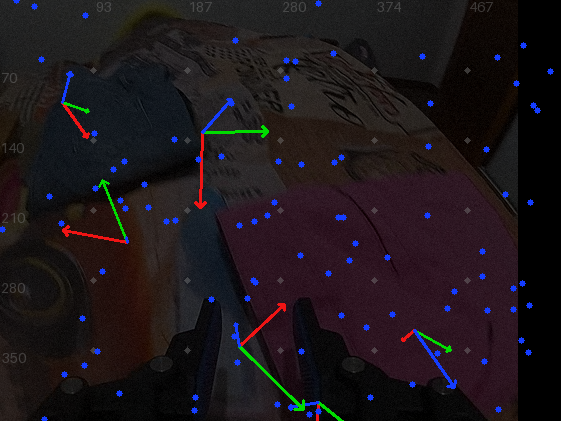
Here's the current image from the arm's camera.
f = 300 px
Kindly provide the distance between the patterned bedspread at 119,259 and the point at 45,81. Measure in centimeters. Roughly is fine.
about 88cm

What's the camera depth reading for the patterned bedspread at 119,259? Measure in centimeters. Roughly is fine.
about 26cm

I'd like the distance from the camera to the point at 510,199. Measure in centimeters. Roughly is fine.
about 109cm

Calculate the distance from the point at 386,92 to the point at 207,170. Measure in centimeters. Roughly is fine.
about 41cm

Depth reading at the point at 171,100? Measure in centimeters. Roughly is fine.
about 39cm

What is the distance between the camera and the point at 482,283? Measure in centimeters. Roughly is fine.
about 17cm

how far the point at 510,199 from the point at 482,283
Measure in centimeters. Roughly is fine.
about 140cm

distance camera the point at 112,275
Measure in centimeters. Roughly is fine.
about 24cm

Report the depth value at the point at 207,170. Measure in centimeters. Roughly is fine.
about 38cm

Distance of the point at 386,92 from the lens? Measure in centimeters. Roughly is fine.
about 55cm

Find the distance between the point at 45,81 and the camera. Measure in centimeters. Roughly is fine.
about 74cm

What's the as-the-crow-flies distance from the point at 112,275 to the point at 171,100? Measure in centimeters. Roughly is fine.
about 25cm

